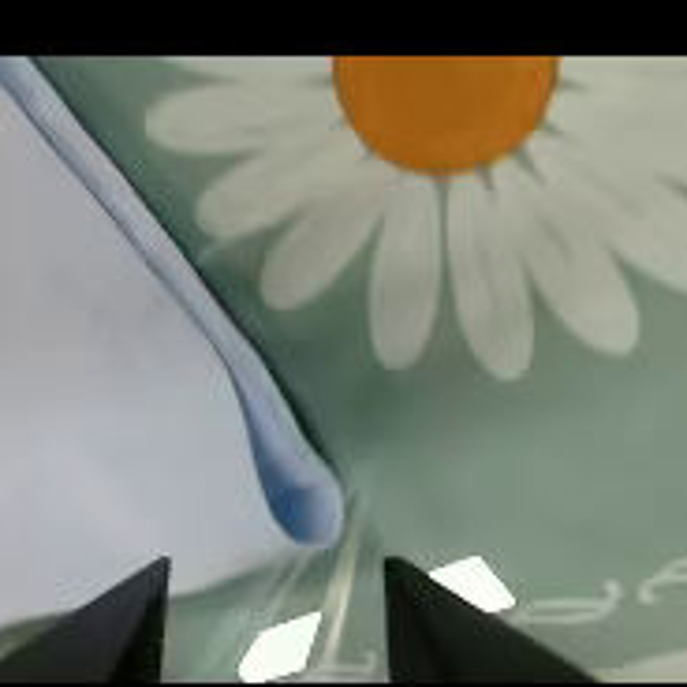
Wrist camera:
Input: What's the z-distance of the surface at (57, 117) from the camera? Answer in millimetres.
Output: 189 millimeters.
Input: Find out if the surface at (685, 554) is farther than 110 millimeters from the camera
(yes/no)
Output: Yes.
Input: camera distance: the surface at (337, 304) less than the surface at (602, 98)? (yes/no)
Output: No.
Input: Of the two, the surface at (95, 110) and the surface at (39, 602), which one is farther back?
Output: The surface at (39, 602).
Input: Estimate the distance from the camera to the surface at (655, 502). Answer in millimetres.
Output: 189 millimeters.
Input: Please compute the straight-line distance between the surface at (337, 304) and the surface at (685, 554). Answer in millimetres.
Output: 94 millimeters.
